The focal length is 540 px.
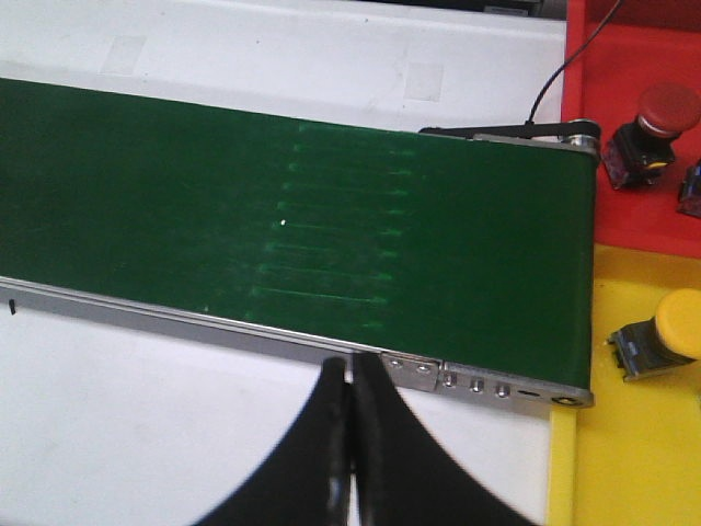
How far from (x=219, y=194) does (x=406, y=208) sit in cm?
12.0

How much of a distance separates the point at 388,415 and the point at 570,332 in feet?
0.78

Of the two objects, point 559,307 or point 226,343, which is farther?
point 226,343

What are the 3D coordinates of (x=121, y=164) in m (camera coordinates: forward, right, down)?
(0.362, -0.151, -0.057)

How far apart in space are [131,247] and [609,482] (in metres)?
0.32

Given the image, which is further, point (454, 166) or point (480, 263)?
point (454, 166)

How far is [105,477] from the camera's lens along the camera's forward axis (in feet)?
1.13

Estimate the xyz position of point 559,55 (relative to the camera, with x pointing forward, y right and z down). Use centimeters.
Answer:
(46.7, 18.2, -16.7)

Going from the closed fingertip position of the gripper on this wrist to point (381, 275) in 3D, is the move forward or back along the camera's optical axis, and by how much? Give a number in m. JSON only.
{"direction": "forward", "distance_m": 0.200}

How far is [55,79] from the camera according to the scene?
1.629 ft

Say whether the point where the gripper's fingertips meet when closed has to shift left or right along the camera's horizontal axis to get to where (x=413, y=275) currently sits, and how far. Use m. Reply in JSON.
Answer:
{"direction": "right", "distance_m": 0.036}

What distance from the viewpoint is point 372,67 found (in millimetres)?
477

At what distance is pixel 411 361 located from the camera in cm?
29.7

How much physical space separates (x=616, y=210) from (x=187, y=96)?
1.188ft

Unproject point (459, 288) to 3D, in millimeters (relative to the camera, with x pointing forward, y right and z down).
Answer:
(310, 65, 22)

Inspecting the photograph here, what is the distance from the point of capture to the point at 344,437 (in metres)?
0.08

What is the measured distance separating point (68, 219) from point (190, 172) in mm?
81

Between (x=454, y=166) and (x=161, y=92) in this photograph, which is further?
(x=161, y=92)

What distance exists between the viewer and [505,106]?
0.45m

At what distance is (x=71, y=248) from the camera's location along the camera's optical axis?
337 millimetres

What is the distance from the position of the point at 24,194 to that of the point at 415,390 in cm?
28.7

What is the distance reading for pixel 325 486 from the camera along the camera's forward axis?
0.224ft

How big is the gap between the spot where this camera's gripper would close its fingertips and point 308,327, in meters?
0.19

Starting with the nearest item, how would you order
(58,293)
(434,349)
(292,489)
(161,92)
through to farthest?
(292,489) → (434,349) → (58,293) → (161,92)

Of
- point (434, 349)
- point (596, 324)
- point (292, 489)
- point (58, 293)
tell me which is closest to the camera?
point (292, 489)

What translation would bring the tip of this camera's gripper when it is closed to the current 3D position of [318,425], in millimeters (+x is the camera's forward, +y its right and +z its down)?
(-33, -7, -5)

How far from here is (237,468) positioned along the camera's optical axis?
343 mm
